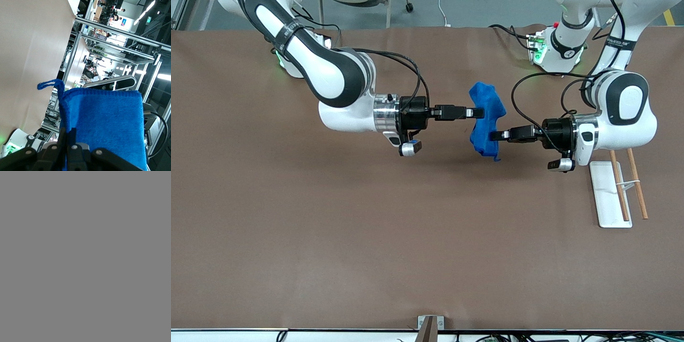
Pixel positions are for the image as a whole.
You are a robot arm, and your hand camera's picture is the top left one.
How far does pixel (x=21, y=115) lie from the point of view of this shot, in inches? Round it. 37 inches
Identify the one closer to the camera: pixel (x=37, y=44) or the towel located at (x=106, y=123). the towel located at (x=106, y=123)
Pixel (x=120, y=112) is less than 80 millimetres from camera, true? no
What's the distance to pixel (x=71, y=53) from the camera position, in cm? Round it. 211 centimetres
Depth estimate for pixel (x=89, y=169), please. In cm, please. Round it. 11 centimetres
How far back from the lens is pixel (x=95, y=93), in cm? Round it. 20 centimetres
